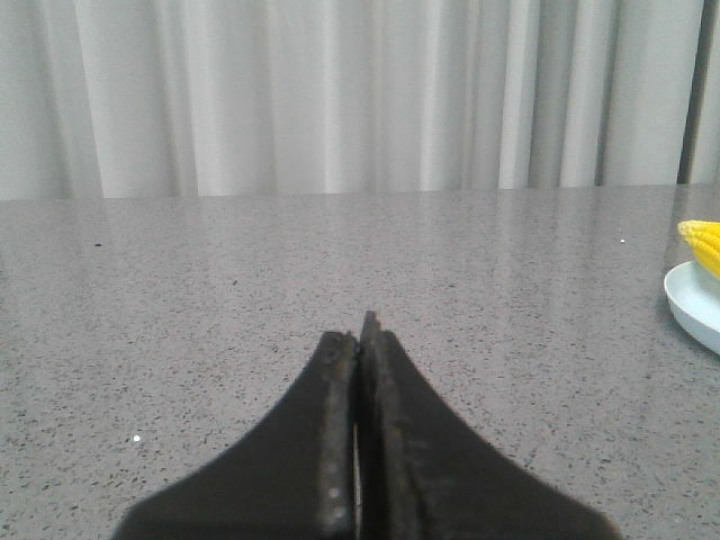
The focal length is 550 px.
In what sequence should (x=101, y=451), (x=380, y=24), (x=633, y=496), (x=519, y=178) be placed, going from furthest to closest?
(x=519, y=178), (x=380, y=24), (x=101, y=451), (x=633, y=496)

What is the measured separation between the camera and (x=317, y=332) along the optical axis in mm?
366

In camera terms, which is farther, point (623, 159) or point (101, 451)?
point (623, 159)

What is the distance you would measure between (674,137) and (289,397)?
806 millimetres

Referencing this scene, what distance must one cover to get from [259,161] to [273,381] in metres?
0.50

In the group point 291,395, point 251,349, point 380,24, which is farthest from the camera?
point 380,24

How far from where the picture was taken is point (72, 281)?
1.521 feet

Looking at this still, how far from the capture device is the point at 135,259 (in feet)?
1.68

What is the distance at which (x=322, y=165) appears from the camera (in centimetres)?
75.4

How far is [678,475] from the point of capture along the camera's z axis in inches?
9.28

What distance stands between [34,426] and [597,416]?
280 millimetres

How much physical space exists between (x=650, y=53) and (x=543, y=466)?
66.5 centimetres

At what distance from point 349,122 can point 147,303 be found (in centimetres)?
40.6

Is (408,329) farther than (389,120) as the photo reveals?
No

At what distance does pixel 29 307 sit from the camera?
16.38 inches

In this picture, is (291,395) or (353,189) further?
(353,189)

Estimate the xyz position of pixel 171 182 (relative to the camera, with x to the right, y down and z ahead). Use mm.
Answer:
(-265, -87, 775)

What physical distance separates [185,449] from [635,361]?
0.824ft

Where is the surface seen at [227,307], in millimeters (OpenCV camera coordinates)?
(-98, 46, 405)

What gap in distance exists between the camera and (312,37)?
2.306 ft

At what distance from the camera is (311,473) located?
66mm

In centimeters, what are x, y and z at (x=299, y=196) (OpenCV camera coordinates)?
(-8.3, -6.6, 74.5)

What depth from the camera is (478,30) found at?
2.340ft
